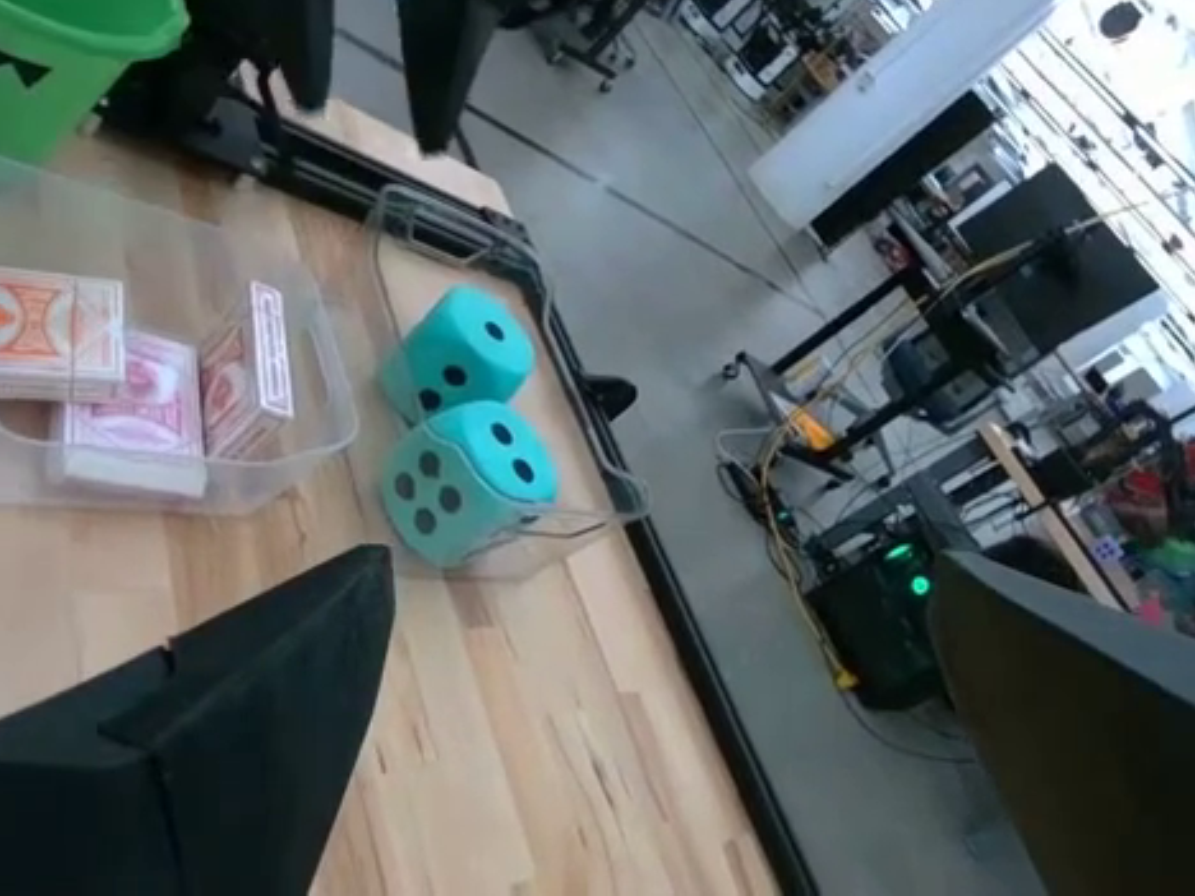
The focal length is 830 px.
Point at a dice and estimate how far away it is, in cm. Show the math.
Location: (471, 476)
Edge pixels: (392, 525), (532, 432)
Span in the image = √((532 - 392)² + (525 - 432)²) = 168 px
Real span ≈ 10.8 cm
Depth = focal length × real span / span in the image = 830 × 10.8 / 168 = 53.4 cm
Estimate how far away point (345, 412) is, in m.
0.445
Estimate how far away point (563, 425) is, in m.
0.762
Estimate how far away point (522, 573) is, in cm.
58.0
